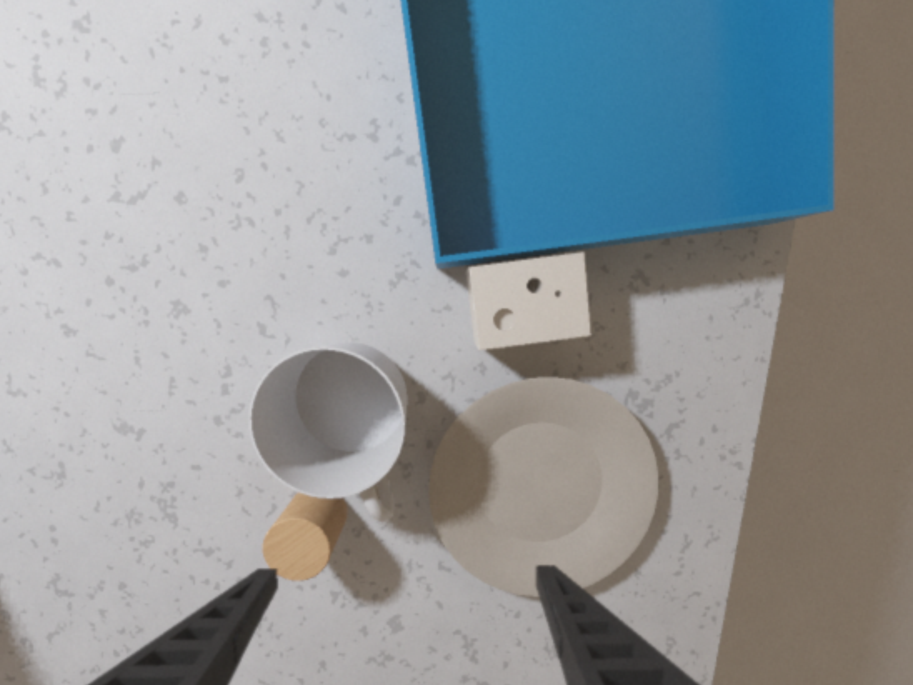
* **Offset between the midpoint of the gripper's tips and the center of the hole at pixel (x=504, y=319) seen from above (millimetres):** 81 mm
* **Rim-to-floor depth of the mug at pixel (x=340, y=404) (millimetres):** 82 mm
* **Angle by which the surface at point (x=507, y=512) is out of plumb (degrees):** 90°
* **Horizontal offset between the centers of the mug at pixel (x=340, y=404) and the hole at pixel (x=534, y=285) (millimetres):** 153 mm
